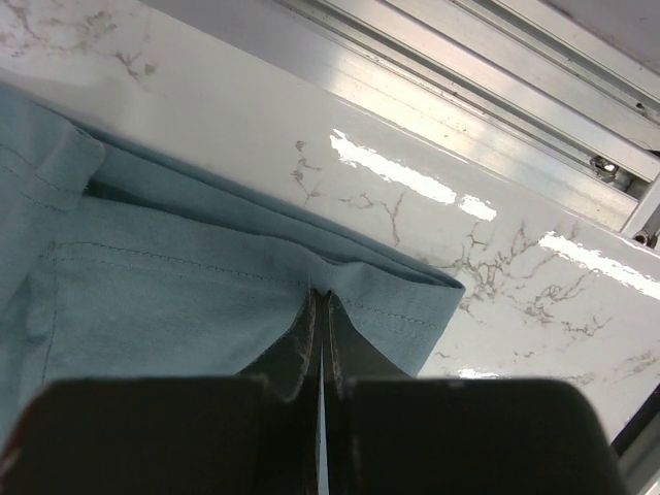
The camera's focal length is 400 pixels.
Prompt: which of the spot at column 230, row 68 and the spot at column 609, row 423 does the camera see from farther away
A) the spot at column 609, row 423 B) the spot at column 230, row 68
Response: A

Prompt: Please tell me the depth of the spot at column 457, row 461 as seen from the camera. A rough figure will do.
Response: 3 centimetres.

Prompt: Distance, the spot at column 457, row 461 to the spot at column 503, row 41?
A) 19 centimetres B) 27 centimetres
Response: A

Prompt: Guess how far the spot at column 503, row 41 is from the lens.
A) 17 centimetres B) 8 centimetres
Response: A

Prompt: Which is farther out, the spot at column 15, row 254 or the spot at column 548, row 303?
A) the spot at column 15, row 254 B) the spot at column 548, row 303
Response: B

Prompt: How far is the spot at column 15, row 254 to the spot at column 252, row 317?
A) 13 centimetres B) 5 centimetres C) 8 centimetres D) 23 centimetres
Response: C

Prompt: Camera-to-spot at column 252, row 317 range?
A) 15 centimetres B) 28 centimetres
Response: A

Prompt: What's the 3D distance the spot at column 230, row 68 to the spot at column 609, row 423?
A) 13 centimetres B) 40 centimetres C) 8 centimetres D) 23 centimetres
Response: D

